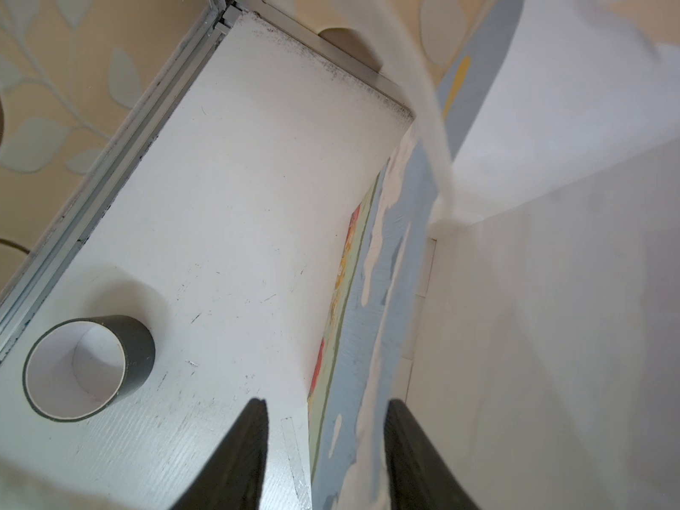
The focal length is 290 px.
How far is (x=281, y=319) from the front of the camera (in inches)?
12.70

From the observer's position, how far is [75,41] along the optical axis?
27.0 centimetres

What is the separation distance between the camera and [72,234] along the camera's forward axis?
329mm

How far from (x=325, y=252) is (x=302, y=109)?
17.3cm

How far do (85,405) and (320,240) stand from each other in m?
0.277

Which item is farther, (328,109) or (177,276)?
(328,109)

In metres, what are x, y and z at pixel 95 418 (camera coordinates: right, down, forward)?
(-0.254, 0.158, 0.281)

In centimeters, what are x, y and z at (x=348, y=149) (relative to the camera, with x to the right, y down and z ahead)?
(1.0, -12.5, 36.2)

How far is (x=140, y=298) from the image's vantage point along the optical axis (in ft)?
0.990

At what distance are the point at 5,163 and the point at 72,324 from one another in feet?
0.544

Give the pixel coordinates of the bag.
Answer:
(379, 336)

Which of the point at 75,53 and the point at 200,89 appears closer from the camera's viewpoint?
the point at 75,53

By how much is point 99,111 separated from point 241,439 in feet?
1.384

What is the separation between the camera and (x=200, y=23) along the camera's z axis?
0.389 meters

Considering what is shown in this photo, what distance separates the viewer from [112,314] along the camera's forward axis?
0.970 ft

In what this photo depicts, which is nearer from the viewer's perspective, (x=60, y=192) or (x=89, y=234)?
(x=89, y=234)

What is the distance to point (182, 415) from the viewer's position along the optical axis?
0.294m

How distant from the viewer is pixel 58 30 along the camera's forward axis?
25.3 cm
